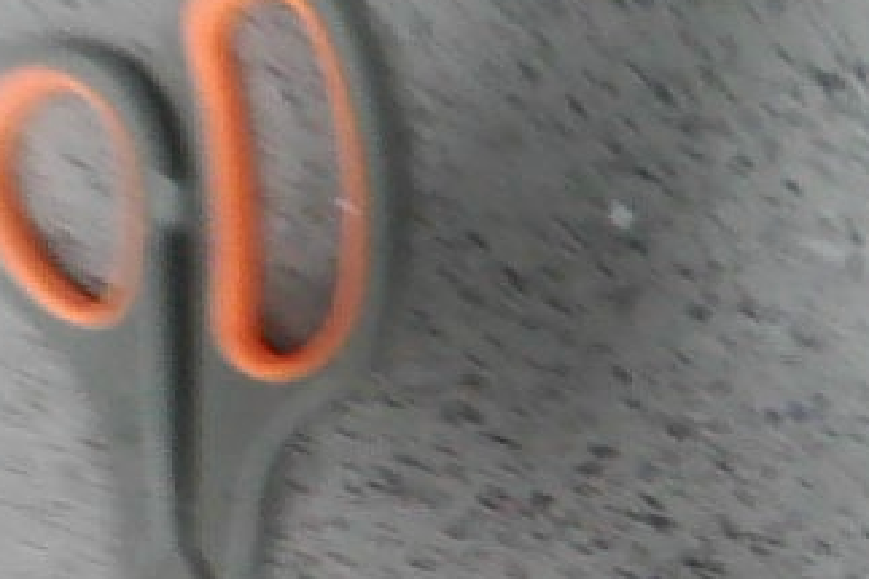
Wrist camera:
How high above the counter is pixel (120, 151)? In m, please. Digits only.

0.000

